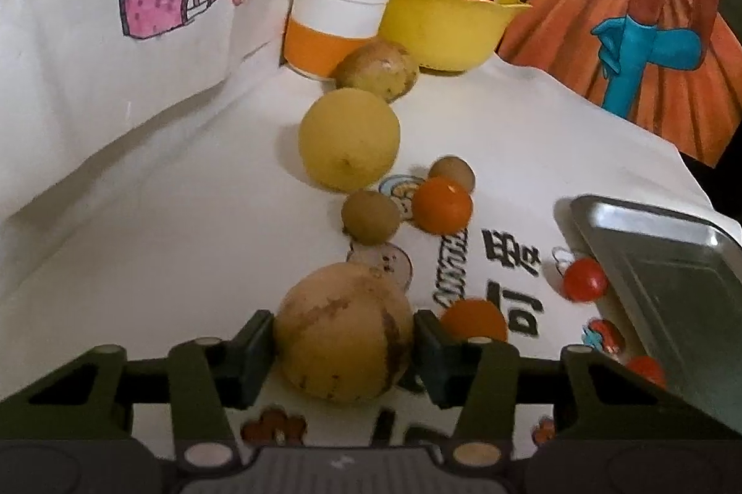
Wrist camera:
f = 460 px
Query: With image rows numbered from the top starting at zero, is the row number of the big yellow fruit at 350,132 smaller than that of the round tan fruit at 343,324?
Result: yes
Query: Under the convention that brightness falls off with distance from the lens in a depth image, which object shows up more dimly, the big yellow fruit at 350,132 or the round tan fruit at 343,324?
Result: the big yellow fruit
